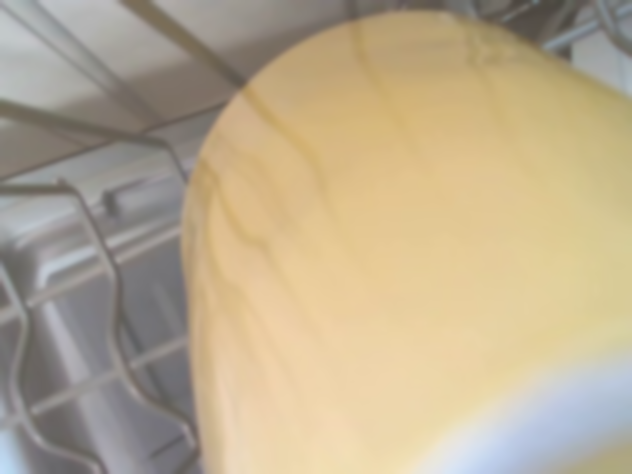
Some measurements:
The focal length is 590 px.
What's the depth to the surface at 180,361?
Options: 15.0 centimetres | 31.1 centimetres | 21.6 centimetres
31.1 centimetres

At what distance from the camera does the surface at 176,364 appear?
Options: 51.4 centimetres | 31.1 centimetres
31.1 centimetres

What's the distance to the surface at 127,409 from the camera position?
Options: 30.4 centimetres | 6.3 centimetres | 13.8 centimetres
30.4 centimetres

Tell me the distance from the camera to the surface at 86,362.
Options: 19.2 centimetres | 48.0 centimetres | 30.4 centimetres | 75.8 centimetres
30.4 centimetres

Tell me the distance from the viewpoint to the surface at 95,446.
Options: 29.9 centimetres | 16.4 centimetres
29.9 centimetres

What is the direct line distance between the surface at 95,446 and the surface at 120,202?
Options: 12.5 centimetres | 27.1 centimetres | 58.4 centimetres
12.5 centimetres

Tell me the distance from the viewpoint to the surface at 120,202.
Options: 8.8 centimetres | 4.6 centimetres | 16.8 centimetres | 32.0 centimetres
32.0 centimetres

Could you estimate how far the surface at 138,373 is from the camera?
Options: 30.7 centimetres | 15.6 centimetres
30.7 centimetres

